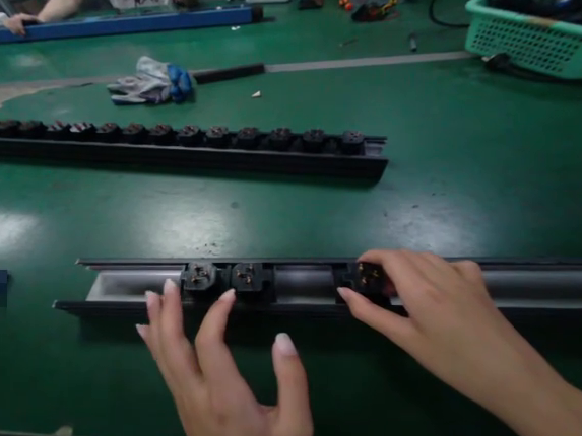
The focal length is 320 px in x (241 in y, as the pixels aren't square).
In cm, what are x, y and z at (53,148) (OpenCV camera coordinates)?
(-35.6, -13.9, 42.6)

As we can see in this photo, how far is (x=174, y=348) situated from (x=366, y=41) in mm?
933

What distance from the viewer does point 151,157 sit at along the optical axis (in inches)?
16.43

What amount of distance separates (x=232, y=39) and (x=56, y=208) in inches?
32.35

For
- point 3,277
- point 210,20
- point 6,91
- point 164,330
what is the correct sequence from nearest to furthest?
1. point 164,330
2. point 3,277
3. point 6,91
4. point 210,20

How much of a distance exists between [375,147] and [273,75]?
0.391m

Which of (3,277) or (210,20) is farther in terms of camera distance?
(210,20)

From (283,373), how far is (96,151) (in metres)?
0.439

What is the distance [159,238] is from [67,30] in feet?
3.579

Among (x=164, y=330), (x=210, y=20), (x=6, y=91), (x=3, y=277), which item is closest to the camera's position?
(x=164, y=330)

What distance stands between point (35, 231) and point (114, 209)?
100 millimetres

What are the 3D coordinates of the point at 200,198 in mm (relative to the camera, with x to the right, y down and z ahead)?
(-120, -33, 399)

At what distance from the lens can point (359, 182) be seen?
1.378ft

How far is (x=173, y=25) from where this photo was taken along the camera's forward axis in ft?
2.885

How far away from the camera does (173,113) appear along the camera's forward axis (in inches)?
21.97

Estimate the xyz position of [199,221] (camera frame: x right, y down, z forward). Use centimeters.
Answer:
(-11.3, 0.7, 37.4)

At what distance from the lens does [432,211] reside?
39.7 centimetres

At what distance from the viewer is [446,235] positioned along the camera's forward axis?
0.368 meters

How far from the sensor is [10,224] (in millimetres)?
357

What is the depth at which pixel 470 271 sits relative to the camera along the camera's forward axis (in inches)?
9.72

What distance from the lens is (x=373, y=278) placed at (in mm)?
256

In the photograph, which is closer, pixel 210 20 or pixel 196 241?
pixel 196 241
